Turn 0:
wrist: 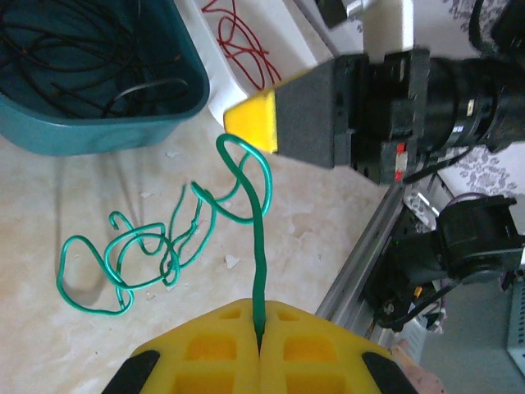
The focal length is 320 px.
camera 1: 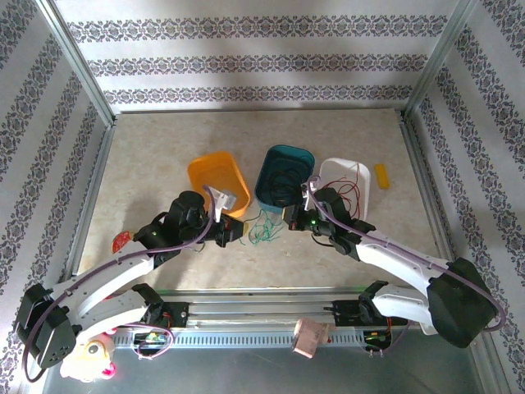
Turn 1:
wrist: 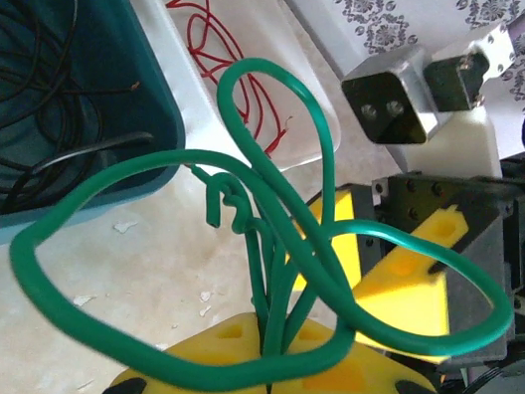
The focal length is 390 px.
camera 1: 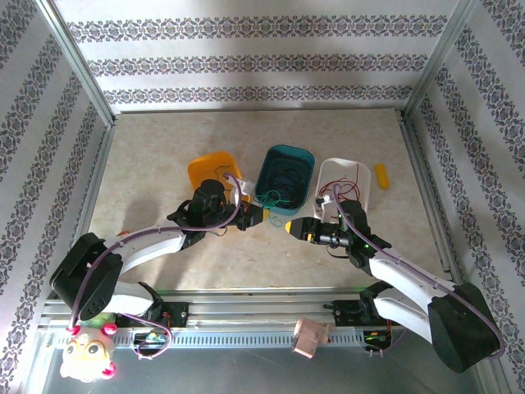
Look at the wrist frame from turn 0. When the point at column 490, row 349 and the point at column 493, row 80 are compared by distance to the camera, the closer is the point at column 493, row 80.
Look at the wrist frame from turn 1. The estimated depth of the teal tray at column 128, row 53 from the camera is 9.4 inches.
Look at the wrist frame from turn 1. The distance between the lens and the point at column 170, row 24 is 10.1 inches.
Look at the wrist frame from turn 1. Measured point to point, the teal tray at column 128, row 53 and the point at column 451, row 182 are 7.7 inches apart.
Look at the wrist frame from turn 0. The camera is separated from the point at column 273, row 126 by 7.0 inches.
